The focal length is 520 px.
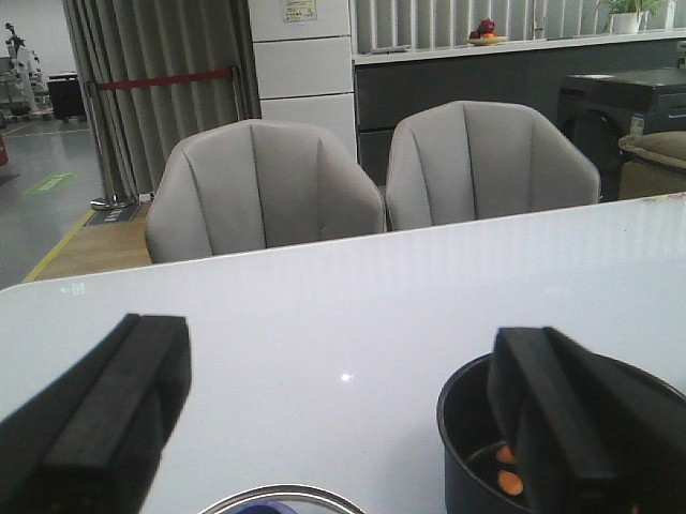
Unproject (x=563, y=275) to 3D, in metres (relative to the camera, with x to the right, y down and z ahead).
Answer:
(0.304, 0.059, 0.732)

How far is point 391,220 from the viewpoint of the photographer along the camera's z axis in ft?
3.663

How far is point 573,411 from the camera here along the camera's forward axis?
0.275 feet

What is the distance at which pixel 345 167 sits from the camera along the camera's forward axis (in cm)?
112.7

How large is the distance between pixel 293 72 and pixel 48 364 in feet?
8.971

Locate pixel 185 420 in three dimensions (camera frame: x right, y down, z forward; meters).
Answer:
(-0.151, 0.179, 0.506)

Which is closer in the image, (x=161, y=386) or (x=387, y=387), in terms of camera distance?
(x=161, y=386)

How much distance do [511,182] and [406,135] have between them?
0.270 meters

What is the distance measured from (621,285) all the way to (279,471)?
50.6 centimetres

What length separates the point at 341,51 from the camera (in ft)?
10.117

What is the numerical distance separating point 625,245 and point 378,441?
554mm

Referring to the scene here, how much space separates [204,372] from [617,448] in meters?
0.552

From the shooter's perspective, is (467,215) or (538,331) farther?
(467,215)

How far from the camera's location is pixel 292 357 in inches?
23.36

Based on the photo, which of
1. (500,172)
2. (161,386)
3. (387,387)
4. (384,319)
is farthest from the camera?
(500,172)

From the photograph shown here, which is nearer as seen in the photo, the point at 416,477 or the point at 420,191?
the point at 416,477

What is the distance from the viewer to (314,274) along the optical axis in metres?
0.791

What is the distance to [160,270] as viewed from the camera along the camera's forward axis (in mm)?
840

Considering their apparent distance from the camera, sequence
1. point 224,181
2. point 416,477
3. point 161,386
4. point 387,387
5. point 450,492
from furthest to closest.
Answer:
1. point 224,181
2. point 387,387
3. point 416,477
4. point 450,492
5. point 161,386

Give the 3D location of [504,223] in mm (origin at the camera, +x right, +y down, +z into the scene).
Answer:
(286, -18, 937)

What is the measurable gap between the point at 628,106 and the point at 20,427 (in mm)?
2190

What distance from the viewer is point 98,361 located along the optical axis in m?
0.091

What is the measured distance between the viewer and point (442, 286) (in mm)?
728
